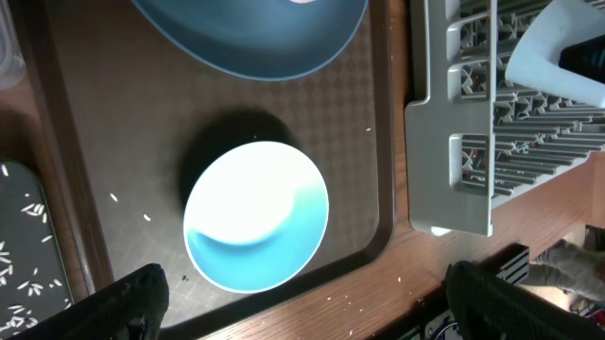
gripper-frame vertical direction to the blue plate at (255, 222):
down
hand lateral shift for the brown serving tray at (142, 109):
left 12.0 centimetres
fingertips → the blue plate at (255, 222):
19.5 centimetres
